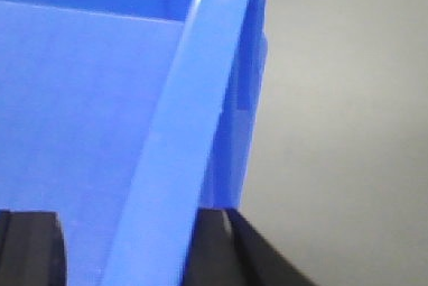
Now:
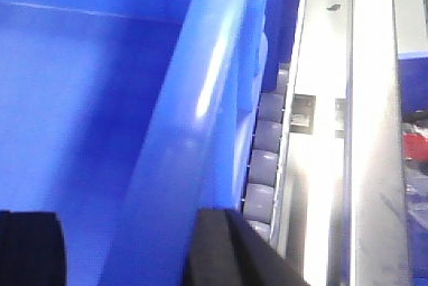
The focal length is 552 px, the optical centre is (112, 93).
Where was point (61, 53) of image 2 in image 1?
[60, 55]
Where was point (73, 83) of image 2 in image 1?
[73, 85]
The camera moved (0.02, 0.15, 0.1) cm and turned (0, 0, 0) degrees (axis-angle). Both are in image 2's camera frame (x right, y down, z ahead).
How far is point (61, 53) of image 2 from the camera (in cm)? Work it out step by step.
In image 1: (60, 55)
Lens distortion: small
With the camera's turn undone = (60, 55) rotated by (0, 0, 0) degrees = (60, 55)
Shift in y = 55 - 53 = 2 px, too small to triangulate
Estimated depth ≈ 35.9 cm
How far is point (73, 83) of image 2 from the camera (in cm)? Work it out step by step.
In image 1: (73, 85)
Lens distortion: small
With the camera's turn undone = (73, 85) rotated by (0, 0, 0) degrees = (73, 85)
Shift in y = 85 - 83 = 2 px, too small to triangulate
Estimated depth ≈ 34.5 cm
